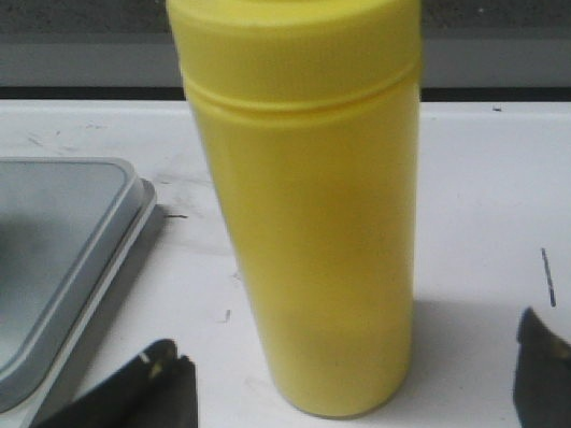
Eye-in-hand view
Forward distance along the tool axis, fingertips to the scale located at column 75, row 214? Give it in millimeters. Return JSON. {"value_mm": 150}
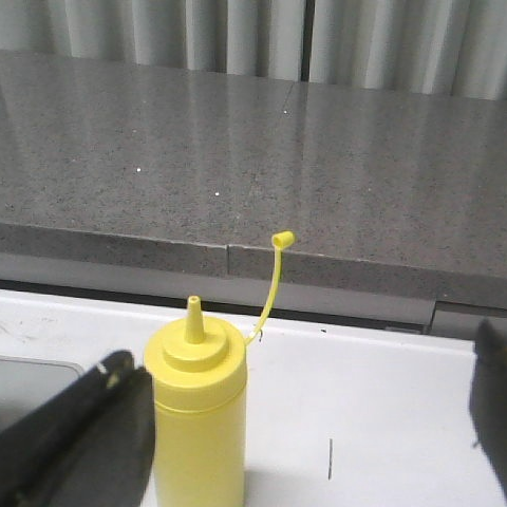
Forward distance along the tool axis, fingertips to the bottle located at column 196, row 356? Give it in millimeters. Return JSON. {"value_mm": 151}
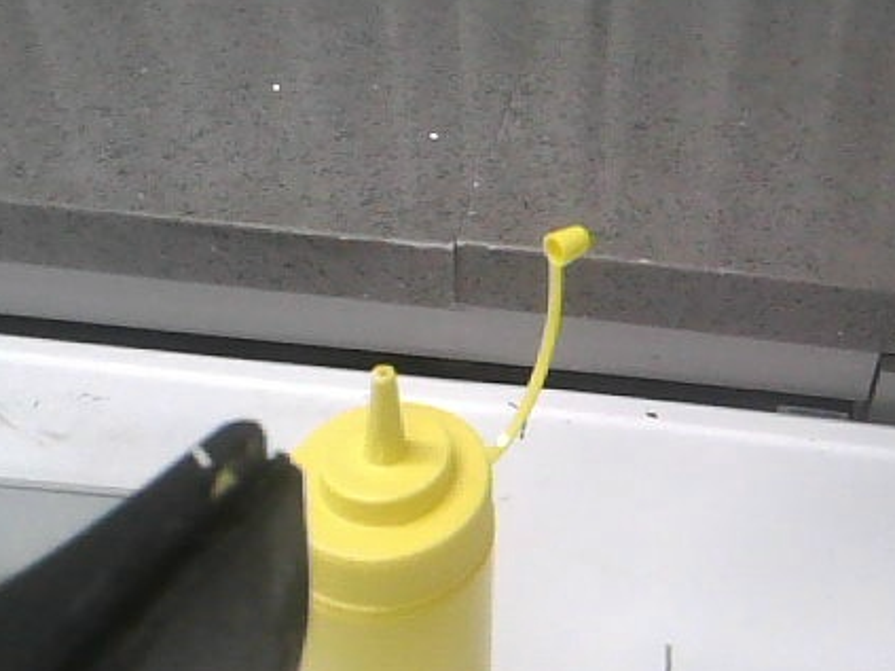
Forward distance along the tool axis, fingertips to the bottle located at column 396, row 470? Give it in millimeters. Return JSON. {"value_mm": 147}
